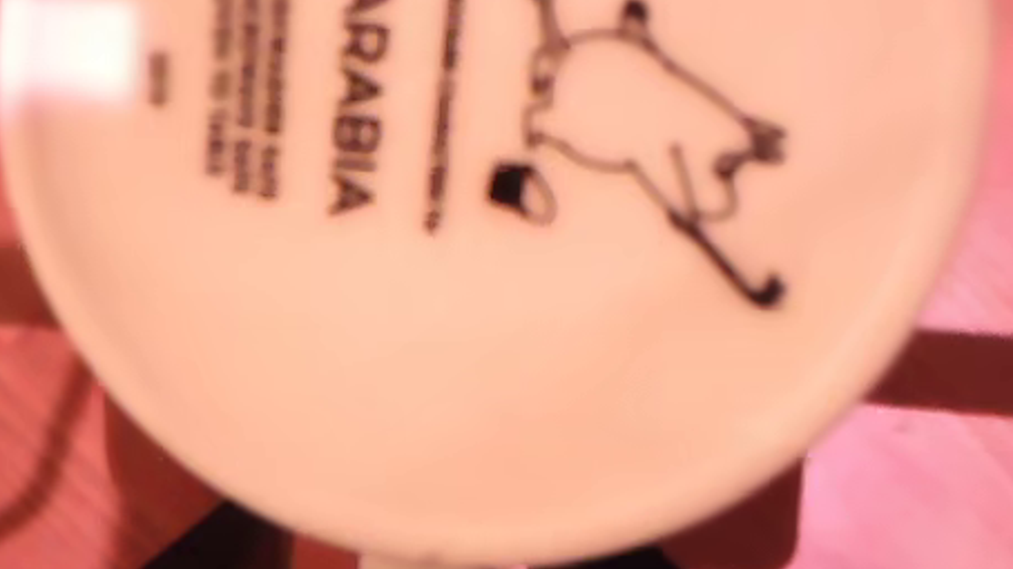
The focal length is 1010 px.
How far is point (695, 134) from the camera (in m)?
0.071
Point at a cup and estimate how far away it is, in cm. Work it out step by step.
Position in the image: (489, 117)
Edges: (18, 217), (958, 217)
Apparent span = 958 - 18 = 940 px
Physical span ~ 6.7 cm
Depth = focal length * physical span / apparent span = 1010 * 6.7 / 940 = 7.2 cm
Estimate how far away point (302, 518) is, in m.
0.077
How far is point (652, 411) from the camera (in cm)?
7.3
